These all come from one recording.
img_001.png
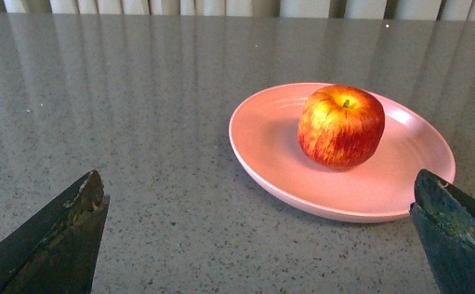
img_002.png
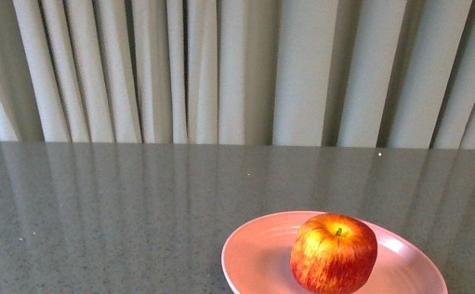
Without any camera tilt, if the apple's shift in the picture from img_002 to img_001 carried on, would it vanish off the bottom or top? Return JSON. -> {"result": "top"}
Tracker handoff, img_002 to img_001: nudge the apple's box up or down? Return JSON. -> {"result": "up"}
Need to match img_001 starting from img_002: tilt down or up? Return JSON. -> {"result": "down"}
